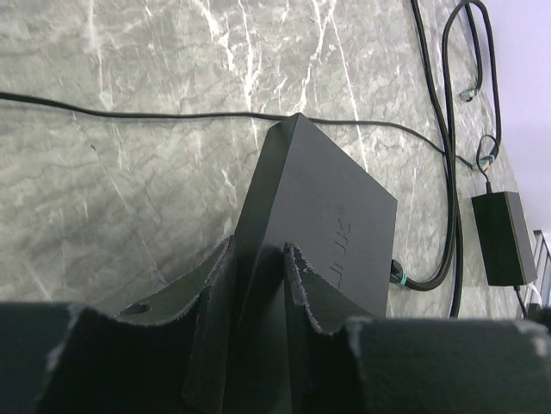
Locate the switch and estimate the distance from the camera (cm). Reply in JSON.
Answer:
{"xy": [318, 198], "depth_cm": 17.2}

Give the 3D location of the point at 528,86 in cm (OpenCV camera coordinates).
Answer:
(39.5, -19.0, 51.9)

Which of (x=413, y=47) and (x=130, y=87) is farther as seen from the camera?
(x=413, y=47)

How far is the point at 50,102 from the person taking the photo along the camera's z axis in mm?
122

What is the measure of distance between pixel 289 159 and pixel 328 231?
4.2 centimetres

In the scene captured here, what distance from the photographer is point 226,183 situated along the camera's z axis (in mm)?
168

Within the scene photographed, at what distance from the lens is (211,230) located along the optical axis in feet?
0.518

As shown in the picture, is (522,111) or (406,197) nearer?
(406,197)

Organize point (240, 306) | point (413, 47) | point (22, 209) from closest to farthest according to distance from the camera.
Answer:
1. point (22, 209)
2. point (240, 306)
3. point (413, 47)

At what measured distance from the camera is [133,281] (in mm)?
130

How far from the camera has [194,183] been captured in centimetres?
15.6

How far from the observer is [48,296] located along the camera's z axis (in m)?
0.112

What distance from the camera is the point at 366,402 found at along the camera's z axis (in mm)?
31

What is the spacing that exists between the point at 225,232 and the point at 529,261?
384mm

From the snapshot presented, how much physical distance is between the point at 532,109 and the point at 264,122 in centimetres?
54.2

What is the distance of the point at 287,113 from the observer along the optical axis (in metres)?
0.208

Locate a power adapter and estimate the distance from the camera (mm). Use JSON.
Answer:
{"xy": [504, 237], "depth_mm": 371}

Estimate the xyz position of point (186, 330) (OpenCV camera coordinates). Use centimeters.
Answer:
(-1.7, 2.4, 6.6)

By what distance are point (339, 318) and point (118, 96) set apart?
0.413 feet
